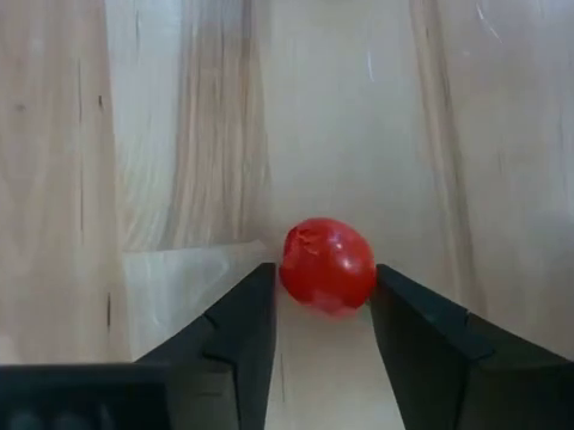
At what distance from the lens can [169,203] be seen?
0.10 metres

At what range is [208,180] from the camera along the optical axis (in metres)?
0.10

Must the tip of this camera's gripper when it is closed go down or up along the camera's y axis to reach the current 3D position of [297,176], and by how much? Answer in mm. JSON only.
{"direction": "up", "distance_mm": 29}

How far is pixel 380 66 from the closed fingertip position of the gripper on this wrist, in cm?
6.3

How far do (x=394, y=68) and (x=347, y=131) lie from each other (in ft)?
0.08

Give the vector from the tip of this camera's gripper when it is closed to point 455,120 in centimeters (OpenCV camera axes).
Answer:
(3.5, -4.6, 0.1)

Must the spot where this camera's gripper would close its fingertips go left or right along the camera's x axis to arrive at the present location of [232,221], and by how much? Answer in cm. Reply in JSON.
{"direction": "left", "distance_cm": 2.8}

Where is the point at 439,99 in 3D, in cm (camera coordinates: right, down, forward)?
(4.4, -3.3, 11.0)

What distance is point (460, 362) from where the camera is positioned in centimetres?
6.1

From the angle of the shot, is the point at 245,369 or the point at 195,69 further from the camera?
the point at 195,69

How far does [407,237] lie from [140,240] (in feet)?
0.23

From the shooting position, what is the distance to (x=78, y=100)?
0.11 meters

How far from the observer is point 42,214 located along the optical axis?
0.10 meters

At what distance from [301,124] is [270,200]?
0.075ft

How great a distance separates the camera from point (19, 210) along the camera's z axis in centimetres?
10.2

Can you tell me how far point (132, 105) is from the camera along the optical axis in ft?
0.35

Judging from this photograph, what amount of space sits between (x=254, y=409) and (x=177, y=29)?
99mm

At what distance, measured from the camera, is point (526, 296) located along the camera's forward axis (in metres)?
0.11

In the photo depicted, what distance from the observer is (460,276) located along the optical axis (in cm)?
10.6

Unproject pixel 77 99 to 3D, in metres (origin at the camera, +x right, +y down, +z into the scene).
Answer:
(-0.057, -0.031, 0.106)

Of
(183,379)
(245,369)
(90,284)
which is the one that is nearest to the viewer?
(183,379)

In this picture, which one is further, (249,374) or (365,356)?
(365,356)

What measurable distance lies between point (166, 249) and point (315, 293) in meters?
0.04

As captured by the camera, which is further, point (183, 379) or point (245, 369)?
point (245, 369)

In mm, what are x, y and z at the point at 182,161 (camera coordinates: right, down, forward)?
(-28, -14, 105)

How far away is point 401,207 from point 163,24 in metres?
0.08

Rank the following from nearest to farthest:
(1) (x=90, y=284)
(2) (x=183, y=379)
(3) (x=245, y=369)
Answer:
1. (2) (x=183, y=379)
2. (3) (x=245, y=369)
3. (1) (x=90, y=284)
